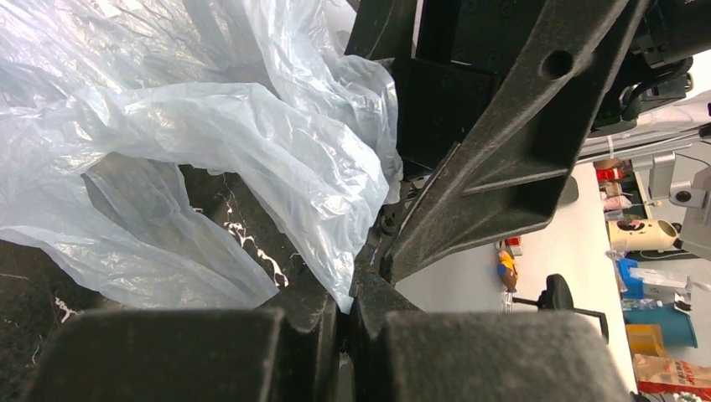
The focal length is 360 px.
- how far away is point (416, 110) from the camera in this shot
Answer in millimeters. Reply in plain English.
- Measured from the camera, point (416, 110) is 173 millimeters away.
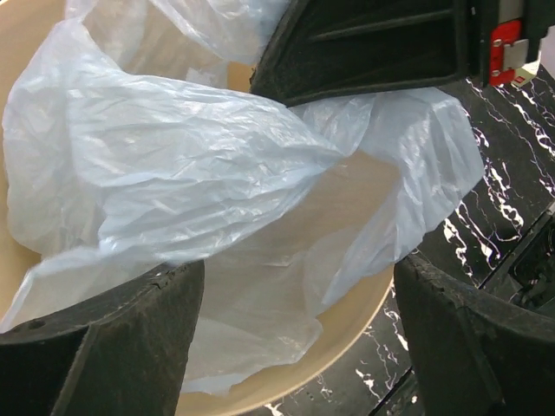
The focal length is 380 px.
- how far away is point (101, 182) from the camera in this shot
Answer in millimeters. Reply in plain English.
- Measured from the camera, point (101, 182) is 125 millimeters away.
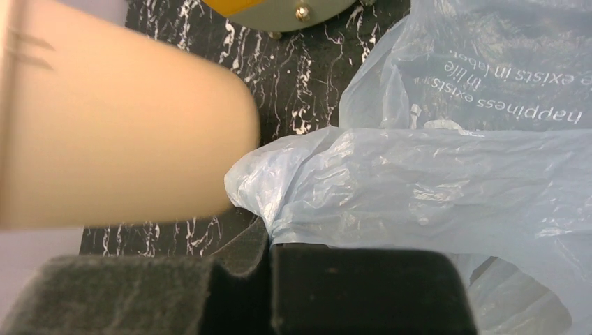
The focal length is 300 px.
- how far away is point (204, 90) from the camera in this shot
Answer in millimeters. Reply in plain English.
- Measured from the camera, point (204, 90) is 310 millimeters away.
